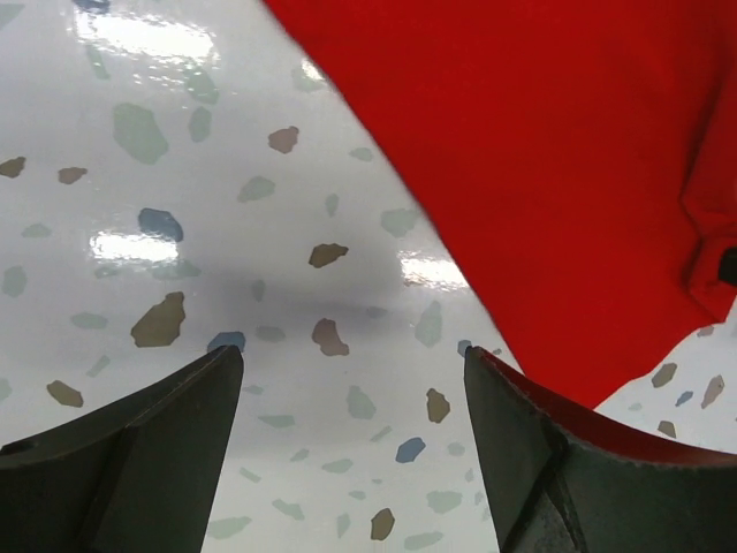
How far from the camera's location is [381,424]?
20.5 cm

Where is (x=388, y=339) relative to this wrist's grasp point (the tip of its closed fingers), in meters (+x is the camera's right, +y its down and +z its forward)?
(0.014, 0.001, 0.043)

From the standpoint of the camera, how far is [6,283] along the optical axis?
5.97 inches

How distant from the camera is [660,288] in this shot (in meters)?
0.214

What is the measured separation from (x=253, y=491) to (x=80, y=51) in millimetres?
181

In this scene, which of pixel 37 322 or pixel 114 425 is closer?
pixel 114 425

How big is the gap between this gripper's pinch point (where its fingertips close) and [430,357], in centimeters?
6.1

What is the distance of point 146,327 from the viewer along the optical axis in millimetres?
167

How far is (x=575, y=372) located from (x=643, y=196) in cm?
8.7

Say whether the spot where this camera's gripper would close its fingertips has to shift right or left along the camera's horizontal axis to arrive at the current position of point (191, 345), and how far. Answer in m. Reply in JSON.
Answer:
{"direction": "left", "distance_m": 0.063}

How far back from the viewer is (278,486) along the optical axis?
20.3cm

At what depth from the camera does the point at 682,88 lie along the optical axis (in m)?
0.180

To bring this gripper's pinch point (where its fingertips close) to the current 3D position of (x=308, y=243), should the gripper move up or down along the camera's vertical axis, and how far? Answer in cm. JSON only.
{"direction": "up", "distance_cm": 3.8}

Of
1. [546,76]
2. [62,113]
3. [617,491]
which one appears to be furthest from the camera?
[546,76]

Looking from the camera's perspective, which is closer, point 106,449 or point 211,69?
point 106,449

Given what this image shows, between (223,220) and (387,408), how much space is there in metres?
0.108

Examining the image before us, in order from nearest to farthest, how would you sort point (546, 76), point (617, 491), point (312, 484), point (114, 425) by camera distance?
point (617, 491) < point (114, 425) < point (546, 76) < point (312, 484)

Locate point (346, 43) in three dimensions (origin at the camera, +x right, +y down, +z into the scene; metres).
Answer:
(-0.010, -0.080, 0.150)

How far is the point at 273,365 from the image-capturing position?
184 millimetres

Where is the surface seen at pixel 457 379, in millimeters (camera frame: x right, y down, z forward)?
(38, 46, 206)

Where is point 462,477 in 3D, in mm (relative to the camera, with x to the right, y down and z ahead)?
(44, 100, 226)

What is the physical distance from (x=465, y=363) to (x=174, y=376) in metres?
0.087

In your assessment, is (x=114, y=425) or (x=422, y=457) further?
(x=422, y=457)

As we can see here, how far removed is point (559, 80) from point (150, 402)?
17.2 centimetres

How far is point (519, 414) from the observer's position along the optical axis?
0.306 ft

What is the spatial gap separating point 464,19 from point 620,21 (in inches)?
2.44

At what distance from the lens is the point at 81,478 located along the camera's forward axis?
0.216ft
